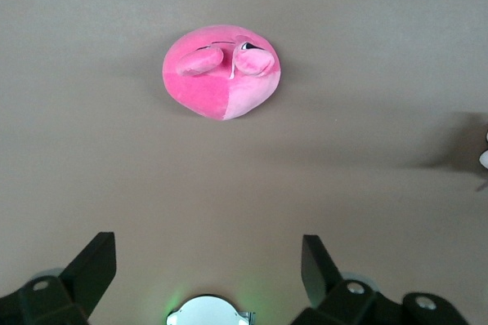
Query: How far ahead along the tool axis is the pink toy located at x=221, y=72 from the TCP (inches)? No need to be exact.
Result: Only counting the approach direction, the pink toy located at x=221, y=72 is forward of the fingertip plane by 11 in.
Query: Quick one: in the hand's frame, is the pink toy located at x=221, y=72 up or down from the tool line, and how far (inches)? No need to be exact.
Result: The gripper's vertical error to the pink toy located at x=221, y=72, expressed in its own frame, is 5 in up.
